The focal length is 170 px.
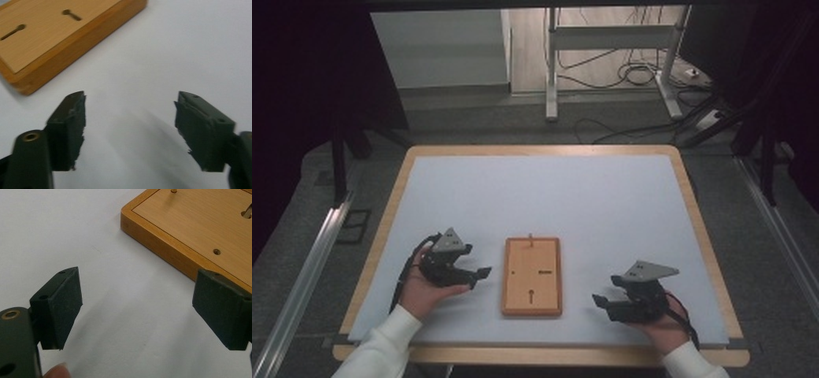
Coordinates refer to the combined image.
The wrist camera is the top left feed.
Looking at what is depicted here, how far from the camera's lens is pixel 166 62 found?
15.6 cm

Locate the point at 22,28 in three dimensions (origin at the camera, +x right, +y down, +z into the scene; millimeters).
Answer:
(-102, -65, 162)

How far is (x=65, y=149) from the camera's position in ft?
0.220

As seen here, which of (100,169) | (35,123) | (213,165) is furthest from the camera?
(35,123)

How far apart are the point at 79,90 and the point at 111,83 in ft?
0.093

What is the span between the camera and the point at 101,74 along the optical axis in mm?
155

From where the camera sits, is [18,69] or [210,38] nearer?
[18,69]

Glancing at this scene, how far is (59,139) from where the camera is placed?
0.066 meters

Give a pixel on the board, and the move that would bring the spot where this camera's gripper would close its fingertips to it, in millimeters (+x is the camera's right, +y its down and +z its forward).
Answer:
[47, 27], offset (-78, -71, 47)

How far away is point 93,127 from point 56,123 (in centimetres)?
6.4

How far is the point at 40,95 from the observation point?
0.480 ft

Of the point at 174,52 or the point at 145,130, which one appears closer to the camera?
the point at 145,130

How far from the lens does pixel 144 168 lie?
0.111 meters

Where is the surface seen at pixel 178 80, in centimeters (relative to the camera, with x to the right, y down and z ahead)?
(4.3, -1.2, 14.6)

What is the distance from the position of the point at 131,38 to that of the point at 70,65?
0.221 ft

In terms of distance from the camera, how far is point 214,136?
6.7 centimetres

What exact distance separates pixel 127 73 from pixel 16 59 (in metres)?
0.095

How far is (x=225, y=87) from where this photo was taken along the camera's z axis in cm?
13.8
